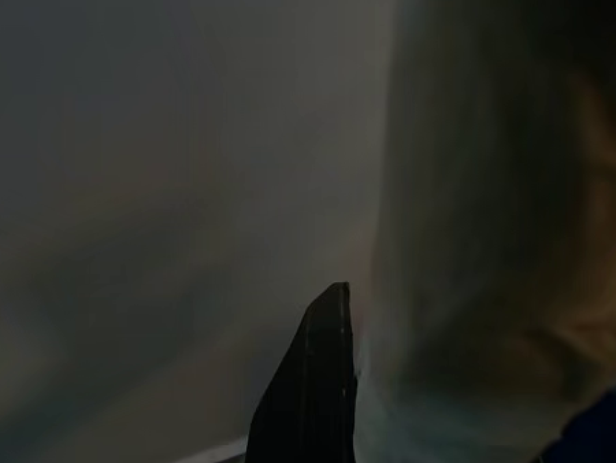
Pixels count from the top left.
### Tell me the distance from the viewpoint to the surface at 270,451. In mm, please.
Maybe 66 mm.

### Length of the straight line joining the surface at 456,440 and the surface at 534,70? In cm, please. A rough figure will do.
Best guess: 4 cm.

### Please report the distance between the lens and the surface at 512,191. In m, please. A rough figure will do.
That's 0.05 m.

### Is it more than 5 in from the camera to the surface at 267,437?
no

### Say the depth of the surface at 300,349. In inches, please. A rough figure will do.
Close to 3 in.

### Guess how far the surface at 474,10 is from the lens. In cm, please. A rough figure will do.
About 4 cm.

